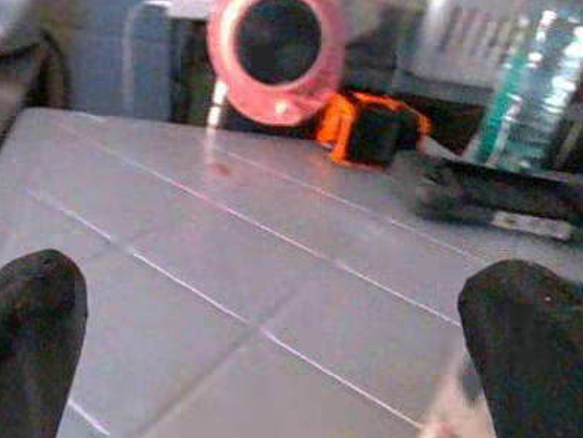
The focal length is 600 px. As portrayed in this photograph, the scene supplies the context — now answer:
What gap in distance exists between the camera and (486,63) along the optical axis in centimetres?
67.7

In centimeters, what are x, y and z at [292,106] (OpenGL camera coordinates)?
(0.0, 11.3, -61.3)

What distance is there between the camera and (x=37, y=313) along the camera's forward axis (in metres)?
0.074

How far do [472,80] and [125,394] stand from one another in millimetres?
565

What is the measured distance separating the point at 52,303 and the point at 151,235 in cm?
30.1

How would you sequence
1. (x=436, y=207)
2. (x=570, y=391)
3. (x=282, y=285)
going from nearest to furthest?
1. (x=570, y=391)
2. (x=282, y=285)
3. (x=436, y=207)

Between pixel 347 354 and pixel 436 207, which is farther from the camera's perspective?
pixel 436 207

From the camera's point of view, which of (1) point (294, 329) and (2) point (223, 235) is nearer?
(1) point (294, 329)

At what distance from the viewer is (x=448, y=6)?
0.642 m

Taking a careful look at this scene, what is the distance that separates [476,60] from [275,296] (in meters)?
0.448

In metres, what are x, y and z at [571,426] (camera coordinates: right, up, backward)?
(0.033, -0.025, -0.074)

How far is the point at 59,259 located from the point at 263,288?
10.12 inches

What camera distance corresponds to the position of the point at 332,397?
26.7cm

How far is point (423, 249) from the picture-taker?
1.475 ft

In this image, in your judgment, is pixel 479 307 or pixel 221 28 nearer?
pixel 479 307

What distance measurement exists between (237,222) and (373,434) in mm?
207

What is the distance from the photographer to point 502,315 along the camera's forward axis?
93 millimetres

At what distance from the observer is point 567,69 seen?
24.89 inches

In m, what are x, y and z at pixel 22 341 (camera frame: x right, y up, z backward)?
(-0.033, -0.015, -0.070)

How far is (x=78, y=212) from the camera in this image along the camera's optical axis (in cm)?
38.4

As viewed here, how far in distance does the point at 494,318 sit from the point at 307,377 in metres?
0.191

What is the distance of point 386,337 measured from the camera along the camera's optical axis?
32.5 cm

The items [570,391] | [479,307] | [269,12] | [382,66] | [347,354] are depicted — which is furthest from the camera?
[382,66]
